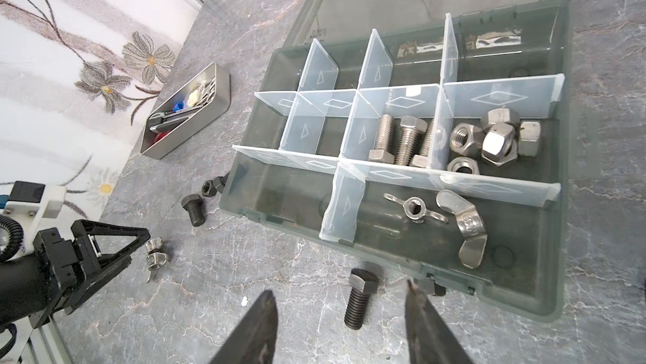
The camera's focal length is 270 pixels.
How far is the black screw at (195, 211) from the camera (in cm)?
37.1
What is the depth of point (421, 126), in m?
0.243
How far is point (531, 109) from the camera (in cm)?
20.1
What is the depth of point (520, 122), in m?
0.207
